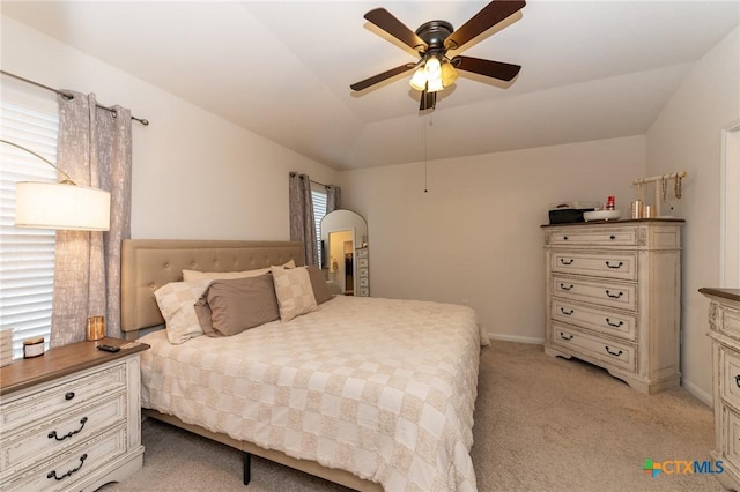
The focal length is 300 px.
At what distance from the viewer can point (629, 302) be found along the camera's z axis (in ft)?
8.59

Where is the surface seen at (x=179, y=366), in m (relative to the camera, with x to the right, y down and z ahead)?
(-1.09, 0.69, 1.71)

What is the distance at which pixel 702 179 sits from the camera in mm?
2385

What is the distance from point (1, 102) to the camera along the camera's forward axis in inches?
61.6

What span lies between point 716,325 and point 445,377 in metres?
1.55

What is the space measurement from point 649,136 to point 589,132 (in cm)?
58

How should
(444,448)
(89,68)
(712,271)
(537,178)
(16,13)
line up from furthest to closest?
(537,178)
(712,271)
(89,68)
(16,13)
(444,448)

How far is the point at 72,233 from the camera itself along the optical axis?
175 centimetres

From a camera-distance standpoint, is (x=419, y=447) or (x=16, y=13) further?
(x=16, y=13)

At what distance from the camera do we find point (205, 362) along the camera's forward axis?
1.65 metres

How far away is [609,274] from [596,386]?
3.32ft

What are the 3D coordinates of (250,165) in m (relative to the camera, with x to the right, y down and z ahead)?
(-1.25, -0.84, 3.11)

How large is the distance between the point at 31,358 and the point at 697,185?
4.59 m

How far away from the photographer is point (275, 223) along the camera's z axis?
3.45 metres

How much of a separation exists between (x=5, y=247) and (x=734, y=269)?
4.50 metres

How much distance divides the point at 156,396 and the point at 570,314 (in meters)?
3.63

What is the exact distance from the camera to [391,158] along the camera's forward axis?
436 centimetres

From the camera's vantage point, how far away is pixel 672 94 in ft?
9.11

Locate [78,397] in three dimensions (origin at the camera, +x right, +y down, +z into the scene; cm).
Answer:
(-139, 73, 142)

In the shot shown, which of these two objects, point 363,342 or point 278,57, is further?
point 278,57

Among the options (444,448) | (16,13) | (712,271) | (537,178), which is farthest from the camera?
(537,178)

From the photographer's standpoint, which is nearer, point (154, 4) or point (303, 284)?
point (154, 4)

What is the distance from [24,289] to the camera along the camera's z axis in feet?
5.41
